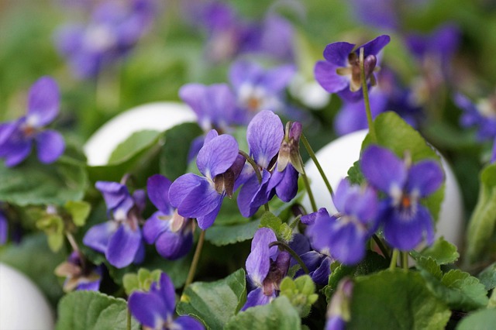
The white egg located at (346, 160) — how long is it? Round it. 5cm end to end.
Edge to edge, how wide is the veined petal located at (264, 137)? Round it. Just about 1cm.
Let me know the depth of the green leaf located at (403, 144). Round it. It's about 28cm away.
